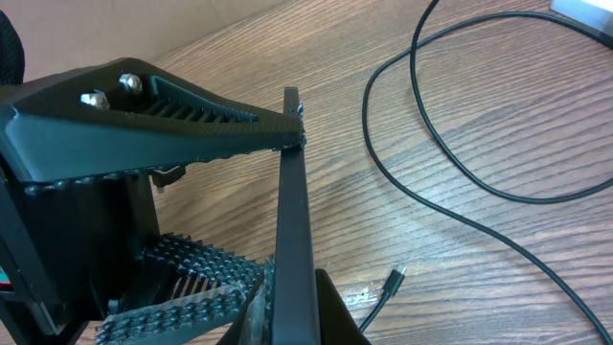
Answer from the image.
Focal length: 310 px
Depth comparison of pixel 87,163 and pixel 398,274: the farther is pixel 398,274.
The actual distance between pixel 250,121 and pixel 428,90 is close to 28 centimeters.
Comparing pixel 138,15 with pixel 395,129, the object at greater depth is pixel 138,15.
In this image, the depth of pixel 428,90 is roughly 33 centimeters.
